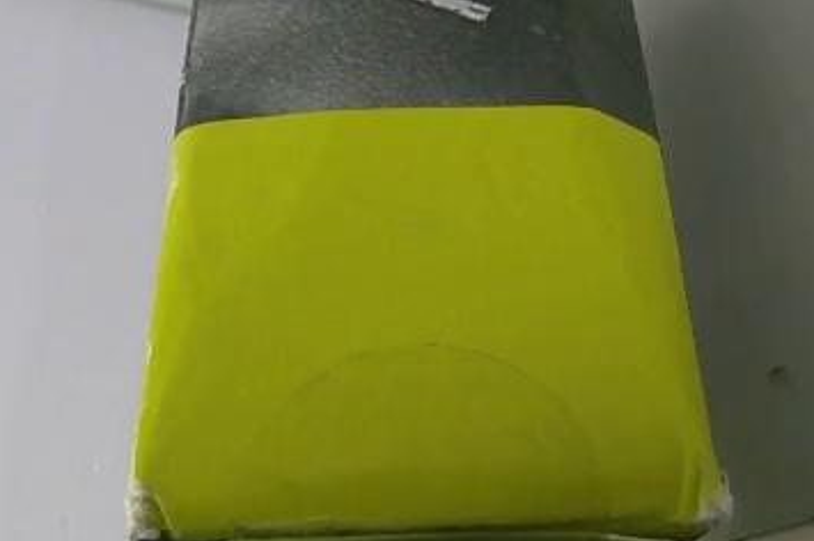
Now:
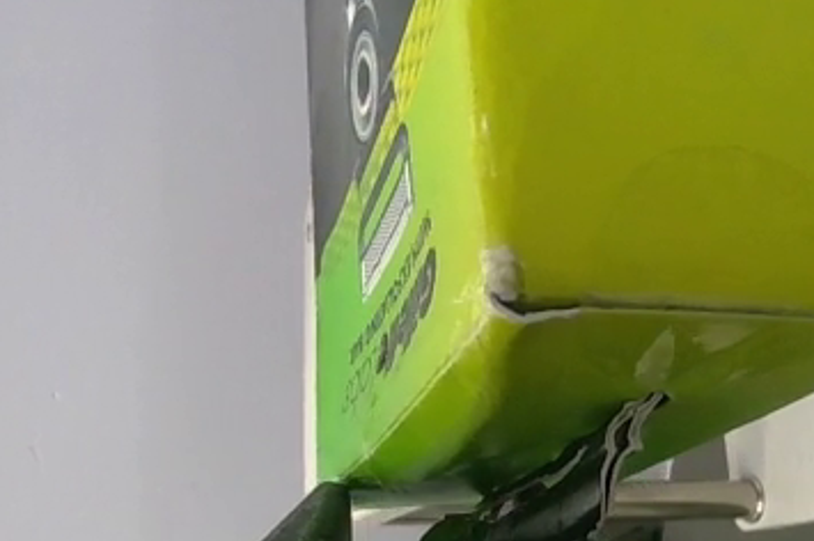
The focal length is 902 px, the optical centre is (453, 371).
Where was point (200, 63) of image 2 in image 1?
hidden
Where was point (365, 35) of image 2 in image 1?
hidden
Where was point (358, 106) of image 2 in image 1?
hidden
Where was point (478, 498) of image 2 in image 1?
moved
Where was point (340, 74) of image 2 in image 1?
hidden
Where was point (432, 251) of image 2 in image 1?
moved
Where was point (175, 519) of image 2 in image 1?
out of view
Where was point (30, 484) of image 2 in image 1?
out of view
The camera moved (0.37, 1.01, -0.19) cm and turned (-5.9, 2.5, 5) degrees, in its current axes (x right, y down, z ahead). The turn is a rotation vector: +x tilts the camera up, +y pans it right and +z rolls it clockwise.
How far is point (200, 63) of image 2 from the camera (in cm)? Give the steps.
In image 1: hidden, so can't triangulate
Depth ≈ 67.8 cm
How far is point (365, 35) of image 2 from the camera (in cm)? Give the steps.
In image 1: hidden, so can't triangulate
Depth ≈ 13.3 cm
